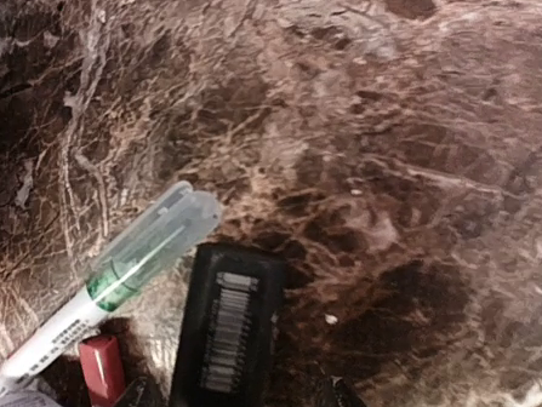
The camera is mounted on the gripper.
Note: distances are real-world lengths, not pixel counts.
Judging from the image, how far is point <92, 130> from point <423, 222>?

About 9.8 centimetres, straight-line.

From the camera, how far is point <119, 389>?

It's roughly 11.0 centimetres from the lens.

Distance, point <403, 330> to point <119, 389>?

I get 8.5 centimetres.

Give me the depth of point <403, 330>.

The camera is 11.2 centimetres from point <403, 330>.

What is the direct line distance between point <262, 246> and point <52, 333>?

About 6.7 centimetres.

